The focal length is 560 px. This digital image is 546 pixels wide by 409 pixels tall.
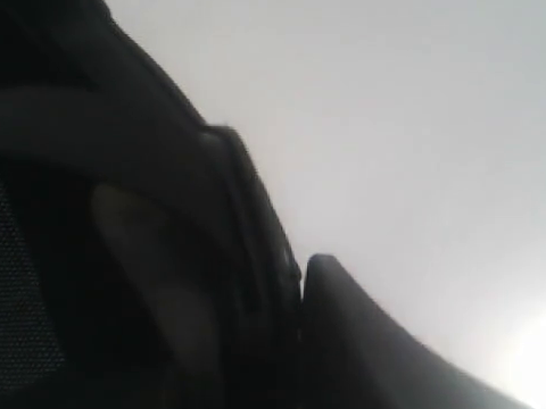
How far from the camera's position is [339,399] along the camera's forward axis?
0.209ft

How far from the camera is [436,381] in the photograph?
0.228 ft

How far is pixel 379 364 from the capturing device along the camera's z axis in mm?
74

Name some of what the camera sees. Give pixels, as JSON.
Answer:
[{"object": "black helmet", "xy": [75, 211]}]

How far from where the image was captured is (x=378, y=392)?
66 mm
